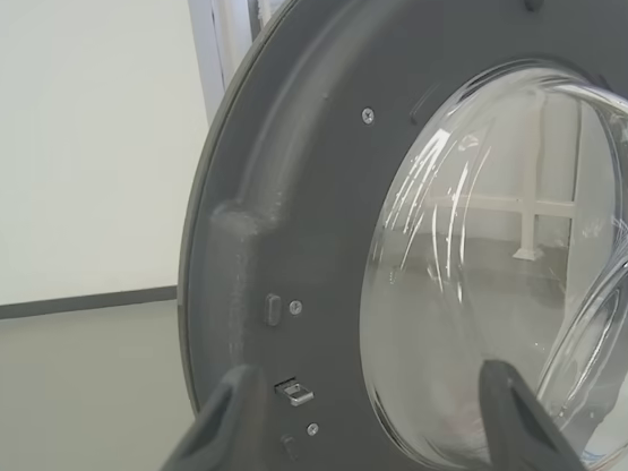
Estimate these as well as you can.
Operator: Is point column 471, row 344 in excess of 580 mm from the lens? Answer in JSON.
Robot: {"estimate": false}
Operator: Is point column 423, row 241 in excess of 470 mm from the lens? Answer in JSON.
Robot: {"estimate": false}
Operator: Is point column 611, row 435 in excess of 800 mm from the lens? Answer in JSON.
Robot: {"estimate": false}
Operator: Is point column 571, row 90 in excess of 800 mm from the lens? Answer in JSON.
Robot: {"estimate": false}
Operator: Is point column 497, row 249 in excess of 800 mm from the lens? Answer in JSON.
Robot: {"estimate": false}
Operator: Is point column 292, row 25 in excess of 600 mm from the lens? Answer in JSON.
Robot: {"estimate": false}
